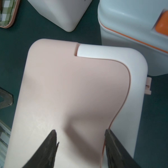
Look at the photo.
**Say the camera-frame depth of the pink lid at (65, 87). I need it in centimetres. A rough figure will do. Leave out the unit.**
12

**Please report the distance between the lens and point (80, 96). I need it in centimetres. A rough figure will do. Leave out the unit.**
11

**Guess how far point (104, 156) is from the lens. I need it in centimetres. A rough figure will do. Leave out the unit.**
10

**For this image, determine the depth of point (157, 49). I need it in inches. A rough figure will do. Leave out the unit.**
5

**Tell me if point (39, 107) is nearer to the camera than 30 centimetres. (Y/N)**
Y

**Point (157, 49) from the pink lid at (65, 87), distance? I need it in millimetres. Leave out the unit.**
125

